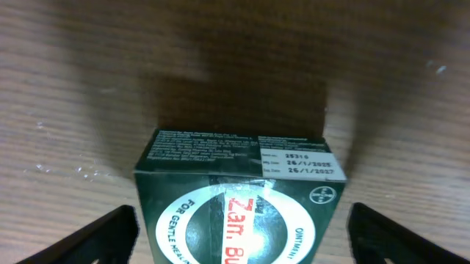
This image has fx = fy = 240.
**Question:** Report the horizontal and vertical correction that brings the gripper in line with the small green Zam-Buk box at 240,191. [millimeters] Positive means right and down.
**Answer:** [2, -25]

